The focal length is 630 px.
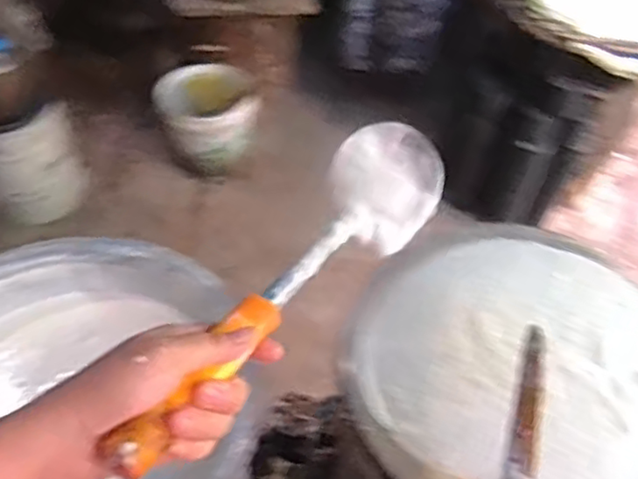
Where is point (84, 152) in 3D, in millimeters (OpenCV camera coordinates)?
(-757, -279, 2075)

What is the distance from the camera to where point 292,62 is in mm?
2074

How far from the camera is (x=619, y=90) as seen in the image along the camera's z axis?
1.549 metres

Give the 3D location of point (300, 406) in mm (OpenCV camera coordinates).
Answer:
(-39, 361, 1345)

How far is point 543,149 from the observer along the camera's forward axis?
1.651 metres

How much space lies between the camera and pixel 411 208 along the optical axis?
543 millimetres

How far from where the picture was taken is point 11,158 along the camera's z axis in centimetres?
174.8

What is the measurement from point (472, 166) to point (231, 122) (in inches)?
29.50

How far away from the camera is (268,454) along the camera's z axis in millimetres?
1445

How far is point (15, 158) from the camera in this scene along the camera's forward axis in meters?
1.744

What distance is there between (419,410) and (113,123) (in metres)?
1.744

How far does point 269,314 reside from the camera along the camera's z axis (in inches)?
16.77

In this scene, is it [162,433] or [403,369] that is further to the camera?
[403,369]

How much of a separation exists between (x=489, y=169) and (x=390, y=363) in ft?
4.041

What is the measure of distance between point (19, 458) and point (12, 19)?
2201 mm

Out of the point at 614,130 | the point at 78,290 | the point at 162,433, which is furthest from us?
the point at 614,130

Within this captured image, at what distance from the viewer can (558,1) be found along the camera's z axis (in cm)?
151.9

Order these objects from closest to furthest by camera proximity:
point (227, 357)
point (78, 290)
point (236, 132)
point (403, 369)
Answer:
point (227, 357), point (403, 369), point (78, 290), point (236, 132)

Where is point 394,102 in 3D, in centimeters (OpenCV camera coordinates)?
(26.4, -47.8, 218.1)

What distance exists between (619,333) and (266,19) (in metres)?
1.577

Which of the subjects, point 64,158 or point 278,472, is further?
point 64,158

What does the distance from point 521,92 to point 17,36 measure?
1.646 meters

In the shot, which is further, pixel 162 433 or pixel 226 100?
pixel 226 100
